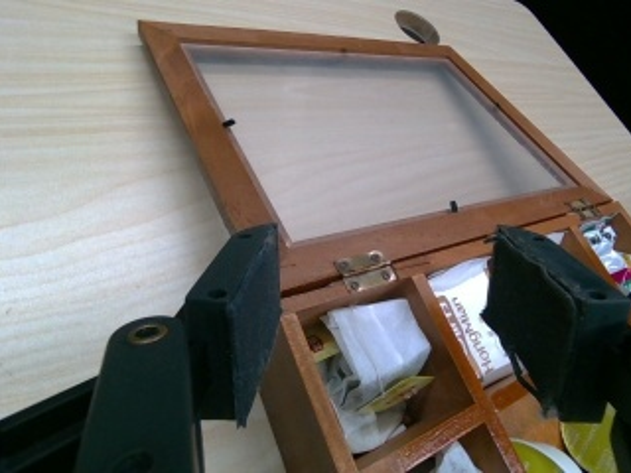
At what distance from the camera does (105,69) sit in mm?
243

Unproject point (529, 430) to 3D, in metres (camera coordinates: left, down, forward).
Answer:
(-0.113, 0.103, 0.216)

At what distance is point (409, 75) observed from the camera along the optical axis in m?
0.353

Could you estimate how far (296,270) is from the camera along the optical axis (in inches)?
6.53

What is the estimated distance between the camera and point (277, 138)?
26.3 cm

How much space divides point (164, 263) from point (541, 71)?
45.8 cm

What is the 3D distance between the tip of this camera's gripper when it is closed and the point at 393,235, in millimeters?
83

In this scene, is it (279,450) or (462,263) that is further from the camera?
(462,263)

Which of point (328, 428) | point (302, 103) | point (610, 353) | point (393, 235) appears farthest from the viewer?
point (302, 103)

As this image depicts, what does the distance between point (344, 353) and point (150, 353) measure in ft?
0.341

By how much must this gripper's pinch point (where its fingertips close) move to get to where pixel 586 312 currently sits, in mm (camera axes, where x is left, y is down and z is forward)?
(-25, 5, -46)

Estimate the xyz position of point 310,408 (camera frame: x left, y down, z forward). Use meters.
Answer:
(0.001, 0.057, 0.142)

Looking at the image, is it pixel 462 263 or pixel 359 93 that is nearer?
pixel 462 263

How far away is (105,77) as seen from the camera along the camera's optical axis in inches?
9.47

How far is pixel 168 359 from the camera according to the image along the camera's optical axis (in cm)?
6.3

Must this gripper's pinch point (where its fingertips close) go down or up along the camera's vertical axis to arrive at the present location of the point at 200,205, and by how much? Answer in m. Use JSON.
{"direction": "up", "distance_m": 0.023}

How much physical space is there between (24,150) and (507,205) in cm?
24.4

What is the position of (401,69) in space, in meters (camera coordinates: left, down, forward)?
(-0.072, -0.140, 0.354)

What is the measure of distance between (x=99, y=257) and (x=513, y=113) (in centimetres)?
29.9

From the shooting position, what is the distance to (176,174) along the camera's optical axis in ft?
0.741

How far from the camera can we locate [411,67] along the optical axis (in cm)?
35.9

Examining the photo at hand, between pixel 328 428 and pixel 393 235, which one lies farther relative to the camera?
pixel 393 235

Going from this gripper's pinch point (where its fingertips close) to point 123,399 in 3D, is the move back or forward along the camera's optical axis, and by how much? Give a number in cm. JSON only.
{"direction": "back", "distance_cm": 5.6}

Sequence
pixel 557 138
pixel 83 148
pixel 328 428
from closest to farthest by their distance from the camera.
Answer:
pixel 328 428 < pixel 83 148 < pixel 557 138

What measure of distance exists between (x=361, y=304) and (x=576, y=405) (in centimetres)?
10.7

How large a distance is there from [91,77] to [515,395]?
0.259 metres

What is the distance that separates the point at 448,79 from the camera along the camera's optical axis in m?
0.375
